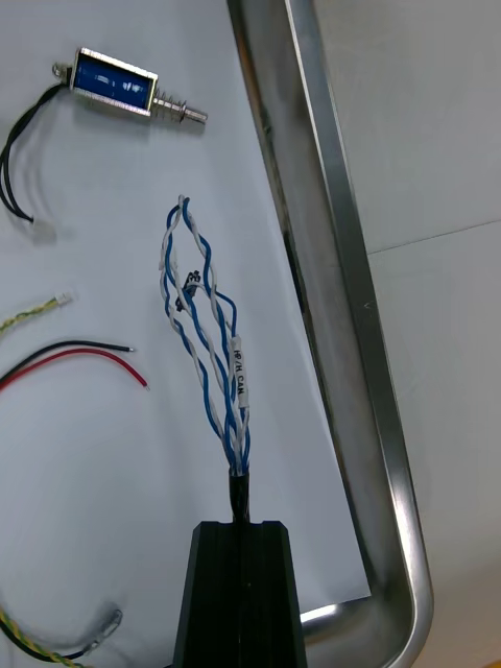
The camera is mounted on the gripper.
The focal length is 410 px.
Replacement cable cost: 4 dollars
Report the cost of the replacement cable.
The replacement cable costs 4 dollars.
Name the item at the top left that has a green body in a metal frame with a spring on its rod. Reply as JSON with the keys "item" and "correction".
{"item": "solenoid-like part with a spring-loaded rod", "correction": "its body is blue, not green"}
Can you estimate how far the shiny metal tray at (335, 262) is from the spot at (94, 61)?
Approximately 117 mm.
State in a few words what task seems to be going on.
Picking up or sorting wires
How far from the camera would you say the spot at (182, 513) is?
Approximately 186 mm.
How far does the camera sit from the spot at (26, 439)?
Approximately 170 mm.
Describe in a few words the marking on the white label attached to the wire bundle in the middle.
Black printed lettering ending in "CAN"
In terms of depth, which comes first from the camera: the spot at (413, 351) or the spot at (381, 348)?
The spot at (381, 348).
